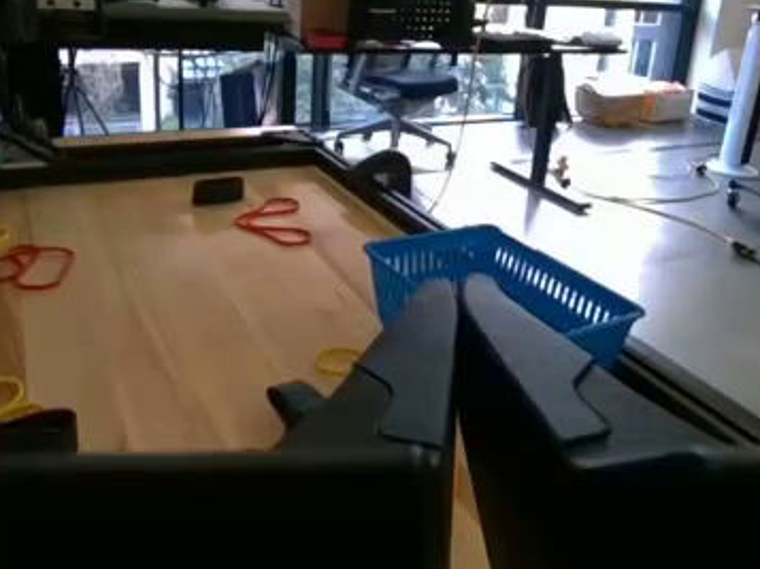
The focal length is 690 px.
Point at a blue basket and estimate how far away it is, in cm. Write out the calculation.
Pixel: (565, 290)
Opposite edges: (372, 263), (642, 313)
Apparent size = sqrt((642 - 372)^2 + (313 - 263)^2) = 275 px
Physical size: about 16.9 cm
Distance = focal length * physical size / apparent size = 690 * 16.9 / 275 = 42.4 cm
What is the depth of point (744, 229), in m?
3.021
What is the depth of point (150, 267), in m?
0.537
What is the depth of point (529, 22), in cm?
414.3
